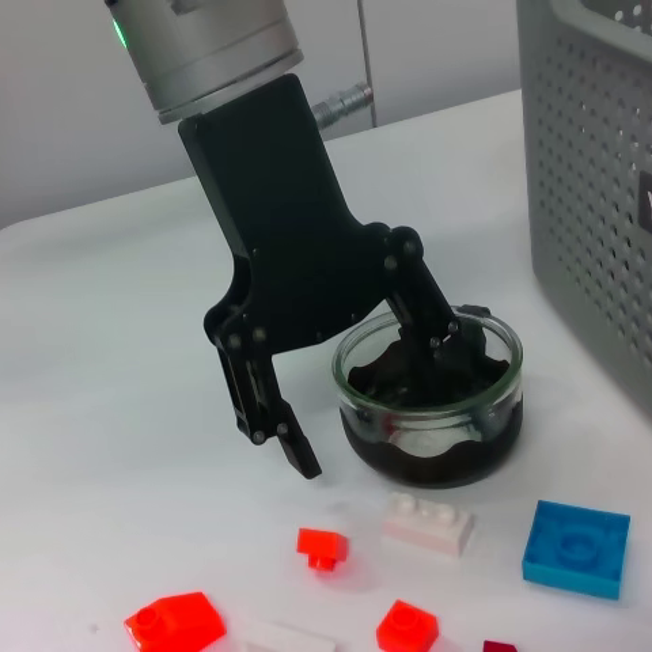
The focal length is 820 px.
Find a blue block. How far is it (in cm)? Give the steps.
Pixel: (575, 550)
Opposite edges: (569, 590), (583, 508)
Size in the image = √((583 − 569)² + (590 − 508)²) = 83 px
Physical size ≈ 3.1 cm
Distance from the camera = focal length × physical size ÷ size in the image = 820 × 3.1 ÷ 83 = 30.6 cm
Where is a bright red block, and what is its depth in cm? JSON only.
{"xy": [179, 624], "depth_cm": 29.6}
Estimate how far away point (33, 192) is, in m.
0.676
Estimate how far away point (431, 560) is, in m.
0.312
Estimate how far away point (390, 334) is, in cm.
36.6
